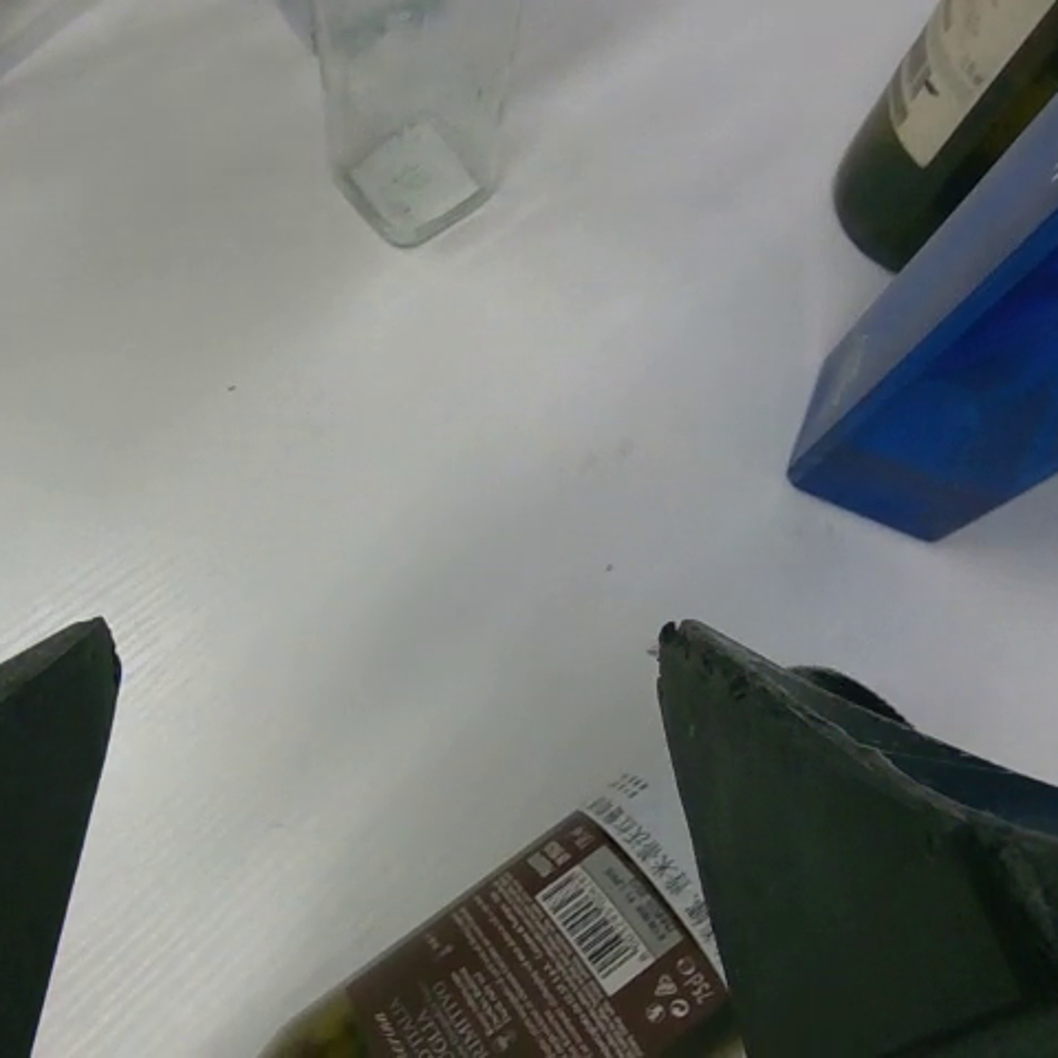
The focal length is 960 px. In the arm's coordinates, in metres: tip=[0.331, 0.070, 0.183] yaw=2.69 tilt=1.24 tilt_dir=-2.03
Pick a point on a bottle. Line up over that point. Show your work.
Bottle: pixel (999, 49)
Where the gripper would land: (375, 765)
Offset right in the image ~ 0.186 m
Offset up in the image ~ 0.198 m
Image right, in the arm's axes = (cos(yaw), sin(yaw)) = (cos(2.69), sin(2.69)) = (-0.900, 0.436)
Image up, in the arm's axes = (-sin(yaw), cos(yaw)) = (-0.436, -0.900)
Move = offset right * image right + offset up * image up = 0.186 * (-0.900, 0.436) + 0.198 * (-0.436, -0.900) = (-0.254, -0.097) m
Target = tip + move = (0.331, 0.070) + (-0.254, -0.097) = (0.077, -0.027) m
Distance to move = sqrt((-0.254)**2 + (-0.097)**2) = 0.272 m
Lined up already (within 0.02 m)? 0.272 >= 0.02, so no
